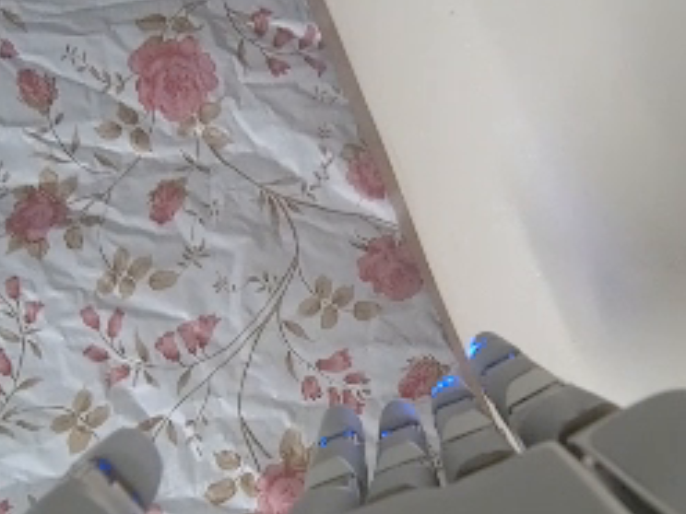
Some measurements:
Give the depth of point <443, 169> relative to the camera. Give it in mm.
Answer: It's roughly 350 mm from the lens.
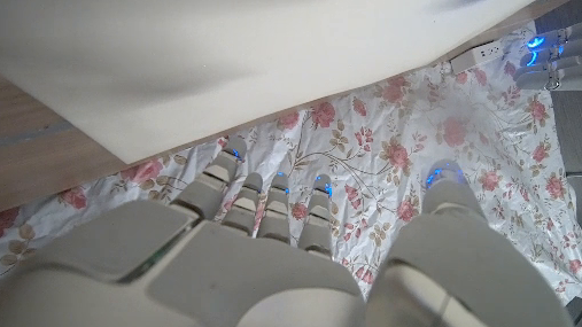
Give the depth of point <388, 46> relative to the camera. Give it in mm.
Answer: It's roughly 315 mm from the lens.
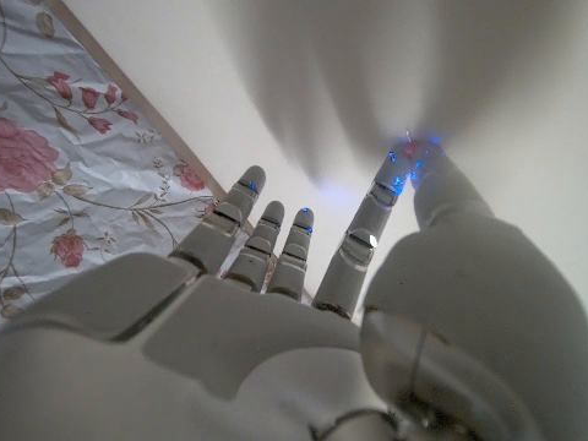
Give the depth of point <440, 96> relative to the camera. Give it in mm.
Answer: It's roughly 106 mm from the lens.
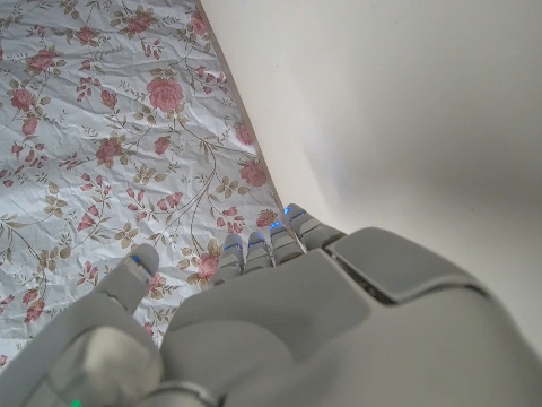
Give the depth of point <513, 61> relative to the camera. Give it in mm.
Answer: It's roughly 91 mm from the lens.
